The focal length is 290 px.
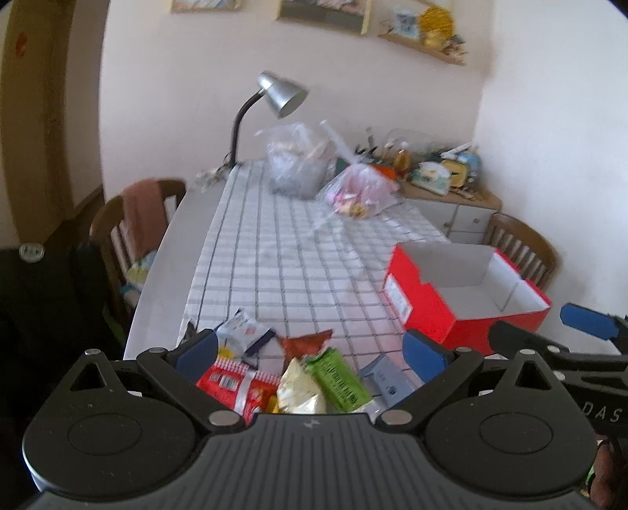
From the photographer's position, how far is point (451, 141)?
53.11 inches

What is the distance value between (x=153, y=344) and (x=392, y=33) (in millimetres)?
1340

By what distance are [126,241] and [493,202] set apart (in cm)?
157.5

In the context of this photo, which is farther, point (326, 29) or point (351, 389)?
point (326, 29)

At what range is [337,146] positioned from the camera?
77.3cm

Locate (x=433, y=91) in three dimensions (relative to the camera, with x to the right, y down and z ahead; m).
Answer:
(0.603, -0.840, 1.188)

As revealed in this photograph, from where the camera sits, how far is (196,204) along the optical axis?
32.16 inches

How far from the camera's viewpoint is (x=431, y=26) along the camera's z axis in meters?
0.920

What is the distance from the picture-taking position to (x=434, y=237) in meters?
0.838

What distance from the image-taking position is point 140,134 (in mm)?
1016

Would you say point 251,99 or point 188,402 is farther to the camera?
point 251,99

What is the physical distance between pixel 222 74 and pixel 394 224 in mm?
896

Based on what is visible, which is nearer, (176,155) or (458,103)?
(176,155)

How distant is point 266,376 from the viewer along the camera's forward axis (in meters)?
0.318

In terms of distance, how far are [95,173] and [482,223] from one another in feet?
10.907

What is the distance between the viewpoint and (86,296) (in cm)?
58.0

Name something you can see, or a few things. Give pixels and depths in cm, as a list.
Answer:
- white-blue packet (241,328): 41.7 cm
- brown-red packet (306,341): 36.9 cm
- grey-blue packet (387,379): 36.8 cm
- cream packet (300,394): 27.6 cm
- green packet (340,379): 32.4 cm
- red packet (232,383): 29.8 cm

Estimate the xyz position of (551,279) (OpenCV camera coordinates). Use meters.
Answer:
(1.029, 0.076, 0.944)
